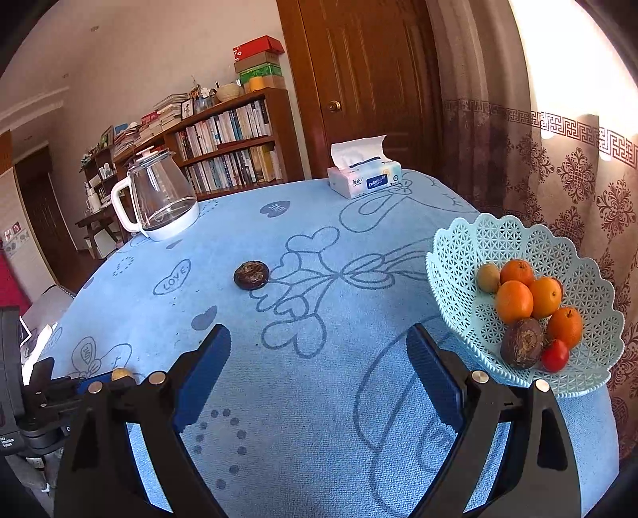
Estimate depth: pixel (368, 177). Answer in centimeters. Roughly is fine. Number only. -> 44
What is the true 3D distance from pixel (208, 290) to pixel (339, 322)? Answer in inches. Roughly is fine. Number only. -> 7
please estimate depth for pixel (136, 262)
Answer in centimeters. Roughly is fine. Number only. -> 40
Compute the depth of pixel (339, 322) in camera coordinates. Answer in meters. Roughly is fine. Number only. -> 0.22
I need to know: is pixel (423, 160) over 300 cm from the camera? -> No
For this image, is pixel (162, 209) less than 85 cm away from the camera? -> Yes
